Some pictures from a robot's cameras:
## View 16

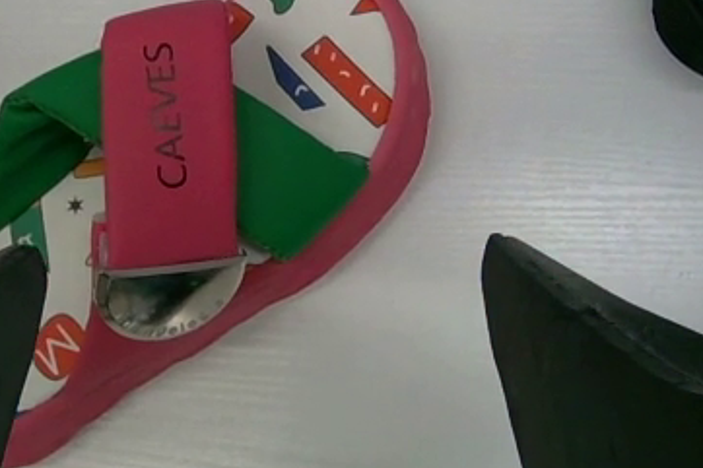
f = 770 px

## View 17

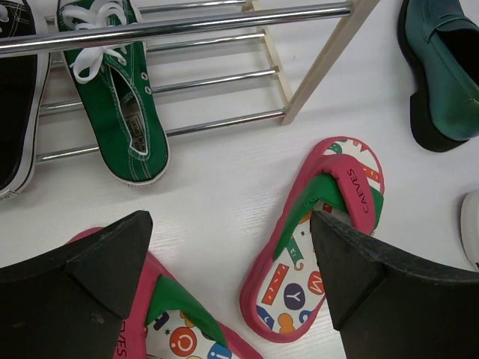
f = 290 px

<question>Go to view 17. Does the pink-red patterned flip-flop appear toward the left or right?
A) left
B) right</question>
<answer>B</answer>
